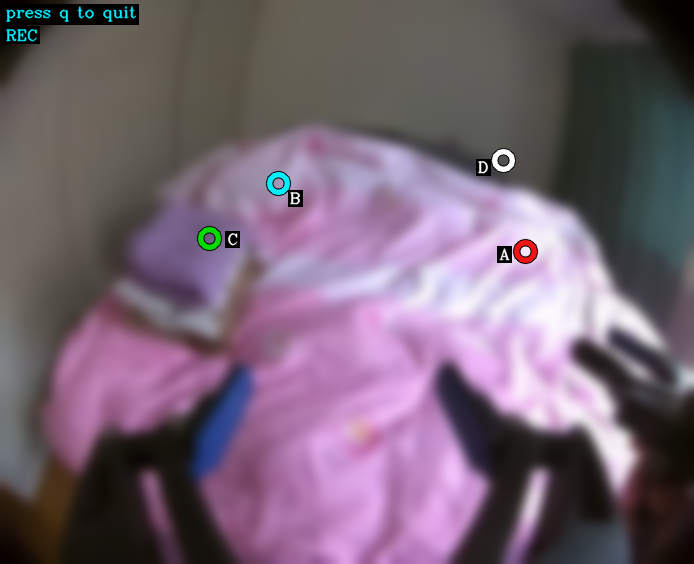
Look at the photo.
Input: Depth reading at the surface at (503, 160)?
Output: I'd say 189.2 cm.
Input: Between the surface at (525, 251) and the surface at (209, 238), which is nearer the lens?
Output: Looks like the surface at (209, 238).
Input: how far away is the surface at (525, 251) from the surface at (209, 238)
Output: About 77.3 cm, straight-line.
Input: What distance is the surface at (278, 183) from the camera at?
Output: About 64.1 cm from the camera.
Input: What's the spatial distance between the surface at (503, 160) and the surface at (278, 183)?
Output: About 225.4 cm apart.
